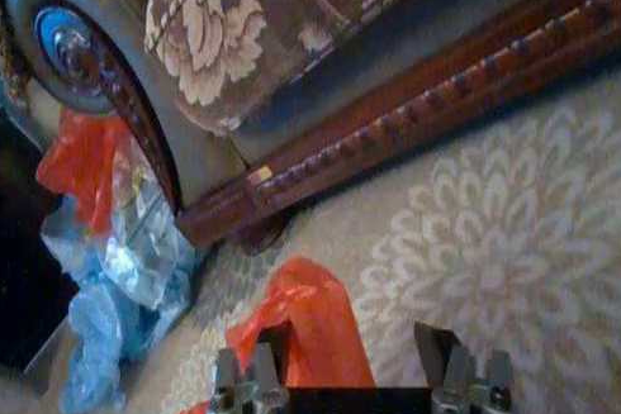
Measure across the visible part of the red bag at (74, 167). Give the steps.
Physical span ≈ 17.2 cm
Edges: (42, 160), (110, 175)
Span in the image = √((110 - 42)² + (175 - 160)²) = 70 px
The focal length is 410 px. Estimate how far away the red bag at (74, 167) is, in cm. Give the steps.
Distance = focal length × physical span / span in the image = 410 × 17.2 / 70 = 100.7 cm
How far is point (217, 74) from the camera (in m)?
0.557
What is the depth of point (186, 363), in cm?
90.5
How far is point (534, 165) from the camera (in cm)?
56.7
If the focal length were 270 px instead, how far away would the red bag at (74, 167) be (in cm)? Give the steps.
Distance = focal length × physical span / span in the image = 270 × 17.2 / 70 = 66.3 cm
